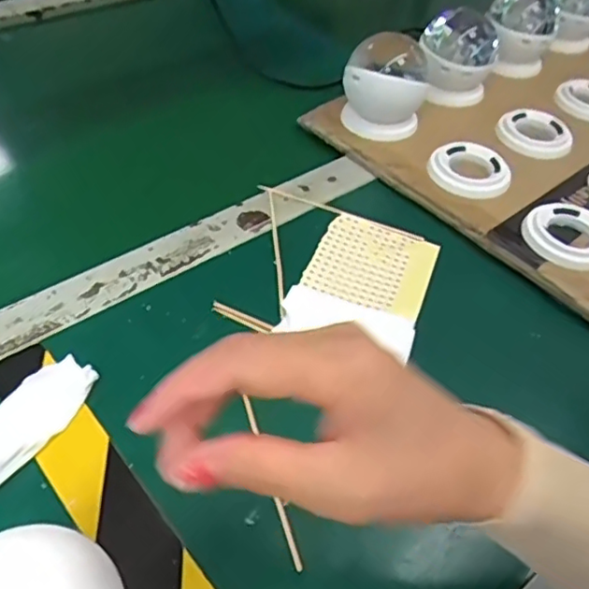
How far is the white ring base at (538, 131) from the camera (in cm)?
61.7
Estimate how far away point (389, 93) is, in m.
0.555
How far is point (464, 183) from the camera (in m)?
0.550
